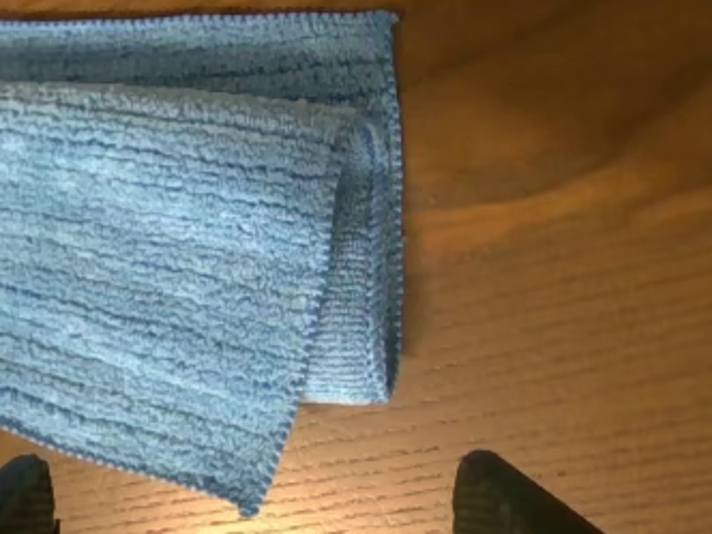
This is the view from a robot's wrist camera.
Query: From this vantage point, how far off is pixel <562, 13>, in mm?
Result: 178 millimetres
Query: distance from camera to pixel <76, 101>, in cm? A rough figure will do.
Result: 17 centimetres
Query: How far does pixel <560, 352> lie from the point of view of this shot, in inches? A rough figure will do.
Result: 7 inches
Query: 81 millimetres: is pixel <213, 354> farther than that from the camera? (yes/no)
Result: yes
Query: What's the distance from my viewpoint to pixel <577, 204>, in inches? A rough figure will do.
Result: 7 inches
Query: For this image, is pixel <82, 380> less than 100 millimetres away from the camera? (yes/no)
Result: no
